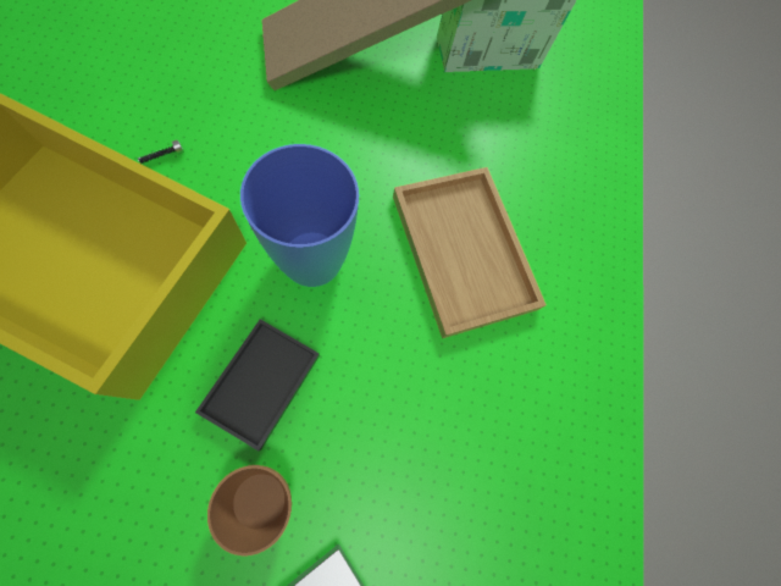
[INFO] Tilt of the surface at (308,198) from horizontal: 84°
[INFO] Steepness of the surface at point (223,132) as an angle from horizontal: 0°
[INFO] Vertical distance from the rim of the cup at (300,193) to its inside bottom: 0.100 m
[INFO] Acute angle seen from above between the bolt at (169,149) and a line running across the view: 30°
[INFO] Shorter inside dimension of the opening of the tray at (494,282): 0.077 m
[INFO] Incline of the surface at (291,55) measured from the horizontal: 27°
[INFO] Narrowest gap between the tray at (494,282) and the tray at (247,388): 0.096 m
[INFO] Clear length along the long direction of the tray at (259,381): 0.073 m
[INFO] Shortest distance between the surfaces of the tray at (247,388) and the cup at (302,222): 0.038 m
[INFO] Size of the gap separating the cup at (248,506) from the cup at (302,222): 0.125 m
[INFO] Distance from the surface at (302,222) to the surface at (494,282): 0.166 m
